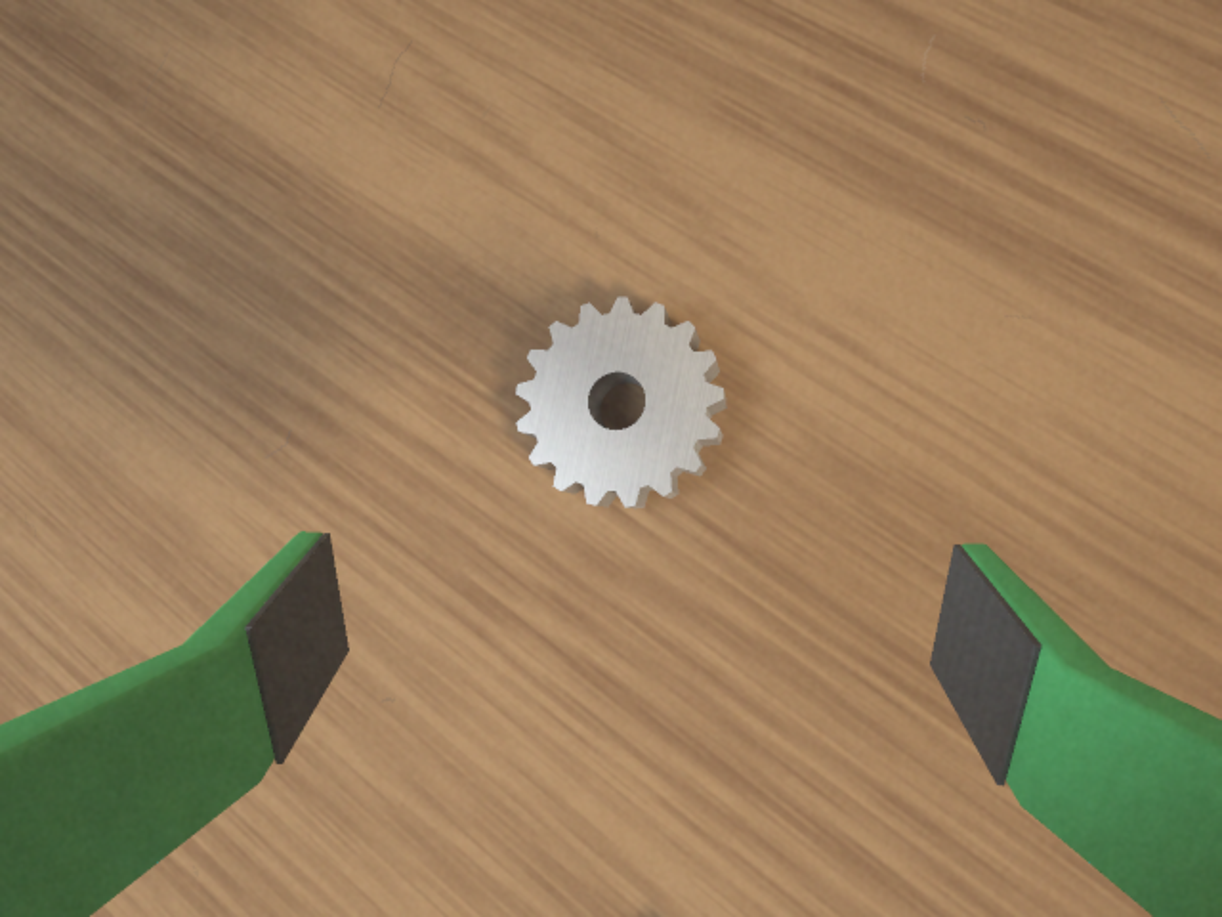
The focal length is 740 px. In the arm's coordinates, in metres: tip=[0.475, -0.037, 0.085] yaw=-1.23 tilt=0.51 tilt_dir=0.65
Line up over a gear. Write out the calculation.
Gear: at (602, 369)
Spot straight below the gripper: (692, 569)
Gap right in the picture ≈ -0.023 m
Gap up in the picture ≈ 0.052 m
Picture right, in the arm's axes = (cos(yaw), sin(yaw)) = (cos(-1.23), sin(-1.23)) = (0.334, -0.942)
Picture up, in the arm's axes = (-sin(yaw), cos(yaw)) = (0.942, 0.334)
Move = gap right × picture right + gap up × picture up = -0.023 × (0.334, -0.942) + 0.052 × (0.942, 0.334) = (0.041, 0.039) m
Goal = tip + move = (0.475, -0.037) + (0.041, 0.039) = (0.516, 0.002) m
Length of the move = √(0.041² + 0.039²) = 0.057 m
Lined up to begin with (within 0.02 m)? 0.057 ≥ 0.02, so no
